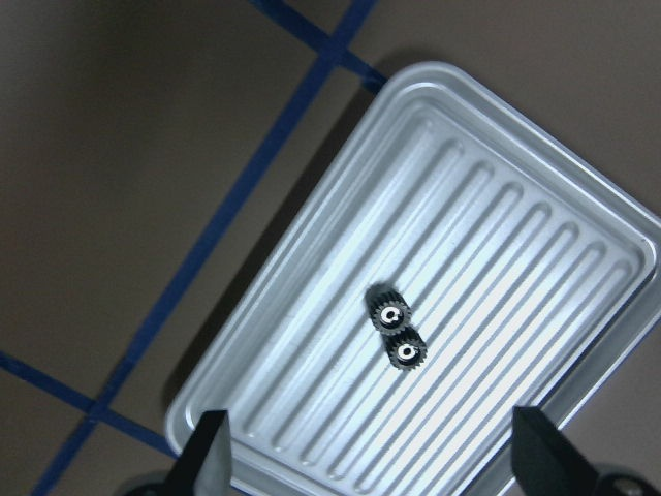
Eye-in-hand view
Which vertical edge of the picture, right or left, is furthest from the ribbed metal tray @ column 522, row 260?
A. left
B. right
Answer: A
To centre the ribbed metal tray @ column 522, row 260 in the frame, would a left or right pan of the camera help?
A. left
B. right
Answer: B
